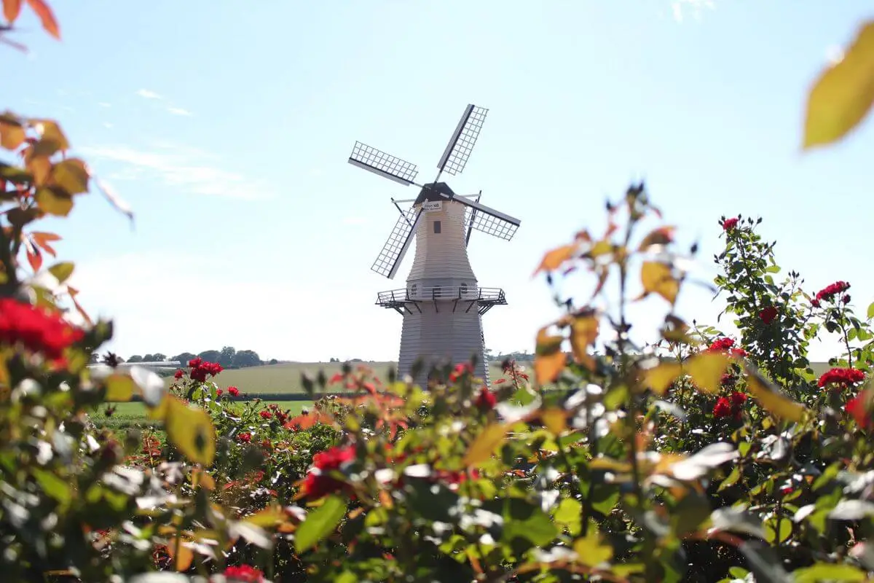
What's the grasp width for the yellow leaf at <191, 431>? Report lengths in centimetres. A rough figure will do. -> 3 centimeters
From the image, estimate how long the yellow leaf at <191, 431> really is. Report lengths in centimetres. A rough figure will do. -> 5 centimeters
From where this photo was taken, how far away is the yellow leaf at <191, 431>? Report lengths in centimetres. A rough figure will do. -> 63 centimeters
